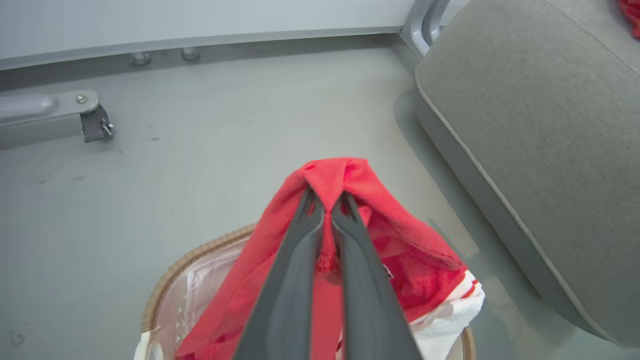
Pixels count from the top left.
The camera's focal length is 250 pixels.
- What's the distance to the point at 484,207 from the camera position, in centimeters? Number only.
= 44.4
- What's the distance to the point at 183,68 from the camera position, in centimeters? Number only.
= 53.2
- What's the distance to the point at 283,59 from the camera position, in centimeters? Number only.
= 61.0
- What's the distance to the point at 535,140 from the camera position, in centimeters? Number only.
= 32.7
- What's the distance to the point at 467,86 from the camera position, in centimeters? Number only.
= 39.2
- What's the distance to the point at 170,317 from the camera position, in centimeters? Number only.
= 22.3
